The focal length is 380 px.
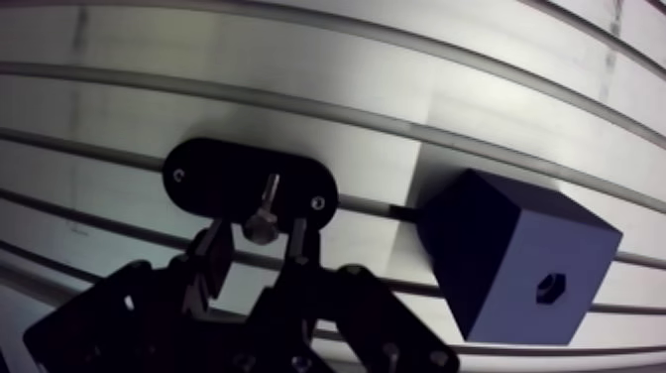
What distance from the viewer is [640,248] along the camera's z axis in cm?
23.8

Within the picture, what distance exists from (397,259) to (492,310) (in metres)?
0.080

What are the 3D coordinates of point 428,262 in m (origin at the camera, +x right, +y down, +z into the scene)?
(0.064, 0.042, 0.238)

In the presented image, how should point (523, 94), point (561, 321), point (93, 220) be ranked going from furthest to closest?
point (93, 220), point (523, 94), point (561, 321)

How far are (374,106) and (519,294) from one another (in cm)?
12.6

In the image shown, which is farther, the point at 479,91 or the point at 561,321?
the point at 479,91

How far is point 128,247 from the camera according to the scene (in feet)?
0.768

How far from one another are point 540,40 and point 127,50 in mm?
250

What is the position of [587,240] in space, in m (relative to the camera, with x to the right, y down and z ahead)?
(0.129, 0.022, 0.158)

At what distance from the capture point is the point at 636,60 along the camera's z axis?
0.196m

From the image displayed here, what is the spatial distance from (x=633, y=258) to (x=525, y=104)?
18.7 cm

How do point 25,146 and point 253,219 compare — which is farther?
point 25,146

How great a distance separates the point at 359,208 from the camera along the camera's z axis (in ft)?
0.759

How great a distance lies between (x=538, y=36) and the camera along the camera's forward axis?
0.624ft

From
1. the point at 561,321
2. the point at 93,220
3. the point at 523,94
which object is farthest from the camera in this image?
the point at 93,220

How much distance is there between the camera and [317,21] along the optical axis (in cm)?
19.6

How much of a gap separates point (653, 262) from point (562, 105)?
19.7cm

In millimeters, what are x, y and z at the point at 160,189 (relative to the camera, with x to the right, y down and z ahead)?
(-106, -4, 221)

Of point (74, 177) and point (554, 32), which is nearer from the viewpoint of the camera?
point (554, 32)

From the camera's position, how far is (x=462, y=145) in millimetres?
219

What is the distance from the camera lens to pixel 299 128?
8.30 inches

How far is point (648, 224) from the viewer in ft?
0.761

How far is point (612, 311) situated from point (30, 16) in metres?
0.526
